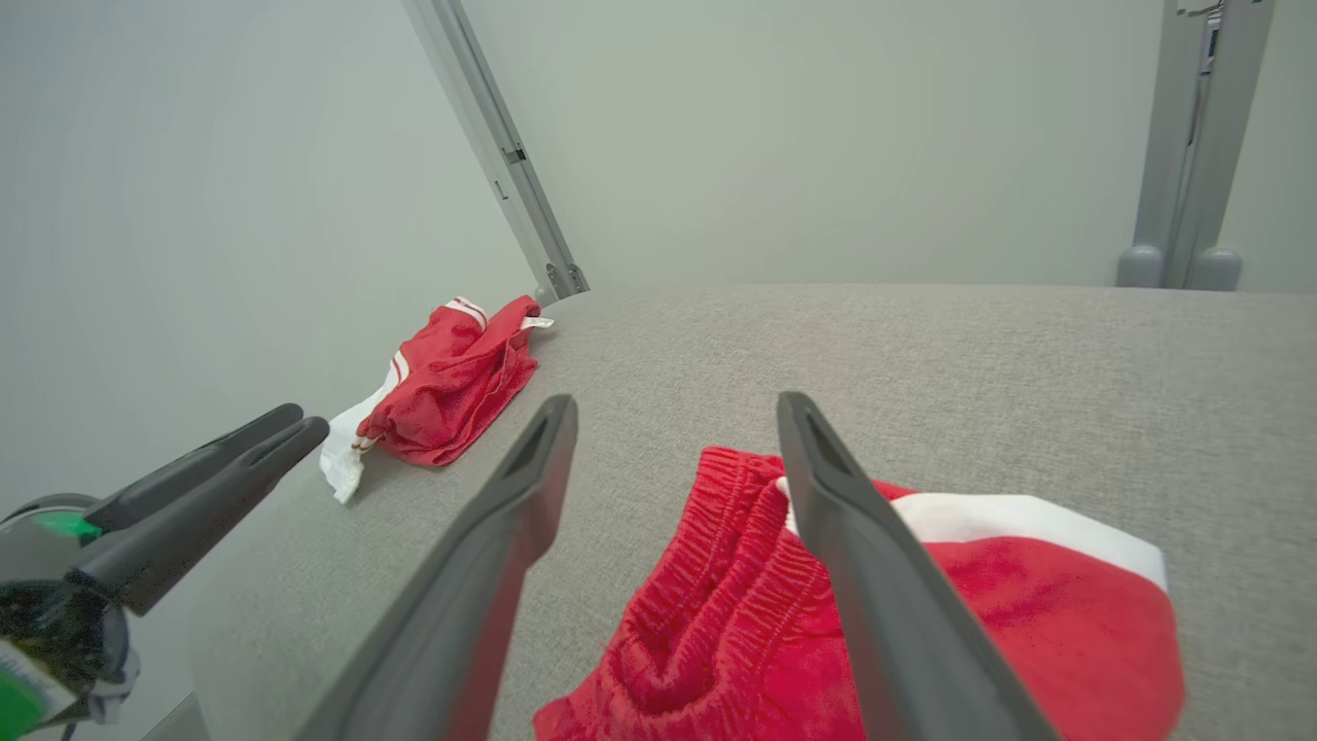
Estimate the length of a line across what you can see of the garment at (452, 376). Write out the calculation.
Actual size ≈ 25.7 cm
Endpoints: (340, 500), (525, 297)
Size in the image = √((525 - 340)² + (500 - 297)²) = 275 px
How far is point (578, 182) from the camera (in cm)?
99.1
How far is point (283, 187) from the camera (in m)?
0.69
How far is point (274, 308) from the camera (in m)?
0.69
